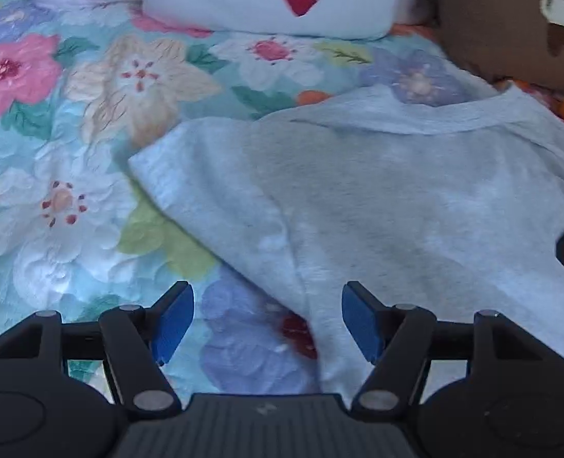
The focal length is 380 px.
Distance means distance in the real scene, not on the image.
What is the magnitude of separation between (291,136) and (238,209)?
0.091m

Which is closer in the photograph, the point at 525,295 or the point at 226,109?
the point at 525,295

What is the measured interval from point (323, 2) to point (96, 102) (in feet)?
0.931

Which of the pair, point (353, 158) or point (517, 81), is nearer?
point (353, 158)

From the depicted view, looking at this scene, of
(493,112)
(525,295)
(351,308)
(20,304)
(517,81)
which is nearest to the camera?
(351,308)

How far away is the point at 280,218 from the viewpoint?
0.270m

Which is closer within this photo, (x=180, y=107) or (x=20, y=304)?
(x=20, y=304)

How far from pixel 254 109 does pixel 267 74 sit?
0.215ft

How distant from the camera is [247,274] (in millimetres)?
250

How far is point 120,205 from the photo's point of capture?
275 mm

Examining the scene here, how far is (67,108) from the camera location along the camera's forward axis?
31.4 centimetres

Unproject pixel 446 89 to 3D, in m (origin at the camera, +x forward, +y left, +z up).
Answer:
(0.408, -0.198, 0.162)

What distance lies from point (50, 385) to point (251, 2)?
447 millimetres

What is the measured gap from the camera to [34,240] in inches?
9.25

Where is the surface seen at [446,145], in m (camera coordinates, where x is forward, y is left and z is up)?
(0.357, -0.166, 0.081)

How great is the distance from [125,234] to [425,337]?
23.1 centimetres

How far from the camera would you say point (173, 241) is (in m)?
0.268

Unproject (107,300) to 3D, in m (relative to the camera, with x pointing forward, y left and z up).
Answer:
(0.228, 0.112, -0.048)

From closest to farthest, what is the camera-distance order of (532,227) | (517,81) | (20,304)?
(20,304) < (532,227) < (517,81)

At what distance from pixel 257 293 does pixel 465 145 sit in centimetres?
26.8

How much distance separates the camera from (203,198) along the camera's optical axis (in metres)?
0.271

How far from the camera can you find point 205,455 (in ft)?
0.162

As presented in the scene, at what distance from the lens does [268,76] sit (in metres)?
0.384
